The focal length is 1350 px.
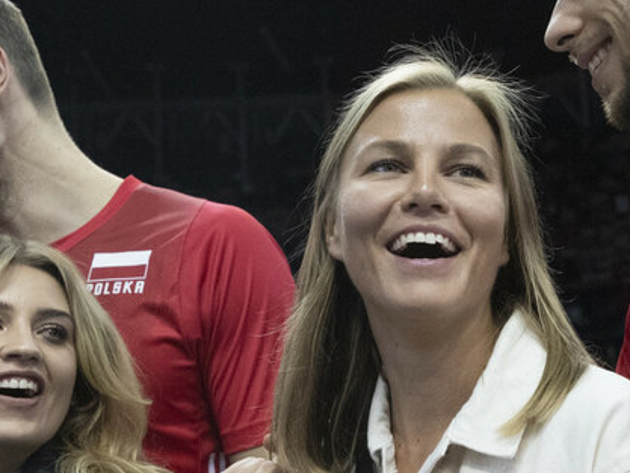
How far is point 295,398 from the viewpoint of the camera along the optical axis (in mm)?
1909

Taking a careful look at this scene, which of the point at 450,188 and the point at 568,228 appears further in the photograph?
the point at 568,228

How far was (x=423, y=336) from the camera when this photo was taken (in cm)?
178

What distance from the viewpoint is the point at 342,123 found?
196cm

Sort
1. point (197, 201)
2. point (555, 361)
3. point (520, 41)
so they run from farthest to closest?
point (520, 41)
point (197, 201)
point (555, 361)

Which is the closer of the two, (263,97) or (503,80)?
(503,80)

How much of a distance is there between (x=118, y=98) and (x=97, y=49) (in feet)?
4.21

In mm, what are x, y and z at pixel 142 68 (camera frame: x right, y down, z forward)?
(-2501, -2433, 19388)

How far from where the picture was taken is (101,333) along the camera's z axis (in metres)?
2.40

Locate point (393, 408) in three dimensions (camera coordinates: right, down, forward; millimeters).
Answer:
(106, 237, 1874)

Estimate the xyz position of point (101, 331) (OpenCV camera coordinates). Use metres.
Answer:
(-0.38, 0.17, 2.40)

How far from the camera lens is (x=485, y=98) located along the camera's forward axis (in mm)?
1889

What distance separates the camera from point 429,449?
70.4 inches

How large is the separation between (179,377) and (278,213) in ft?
52.9

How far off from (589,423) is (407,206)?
365 millimetres

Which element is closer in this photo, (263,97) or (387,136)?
(387,136)

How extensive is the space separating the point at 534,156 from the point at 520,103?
1.32 ft

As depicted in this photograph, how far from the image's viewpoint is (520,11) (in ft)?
55.5

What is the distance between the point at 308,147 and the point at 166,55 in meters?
2.47

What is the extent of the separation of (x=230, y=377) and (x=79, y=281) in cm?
37

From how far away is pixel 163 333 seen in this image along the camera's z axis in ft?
8.54

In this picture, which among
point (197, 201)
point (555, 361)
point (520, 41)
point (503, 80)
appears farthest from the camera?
point (520, 41)

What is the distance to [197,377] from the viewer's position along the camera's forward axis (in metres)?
2.65
